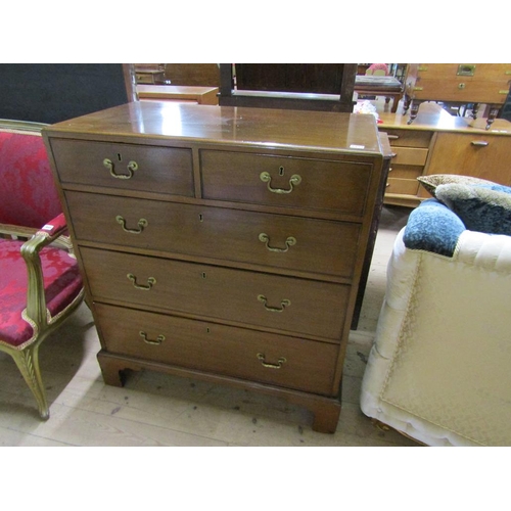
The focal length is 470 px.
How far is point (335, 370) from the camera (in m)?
1.566
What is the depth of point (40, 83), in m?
1.897
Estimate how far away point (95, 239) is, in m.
1.538
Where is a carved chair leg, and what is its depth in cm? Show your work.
Position in the image: (33, 376)
Edges: (24, 350), (46, 419)
Apparent span = √((46 − 24)² + (419 − 350)²) = 72 px
True span ≈ 26.1 cm
Distance from the camera = focal length × true span ÷ apparent span = 470 × 26.1 ÷ 72 = 170.4 cm
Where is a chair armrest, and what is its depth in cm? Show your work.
Position in the image: (37, 269)
Edges: (31, 318), (57, 215)
Apparent span = √((57 − 31)² + (318 − 215)²) = 106 px
True span ≈ 37.1 cm
Distance from the camera = focal length × true span ÷ apparent span = 470 × 37.1 ÷ 106 = 164.5 cm
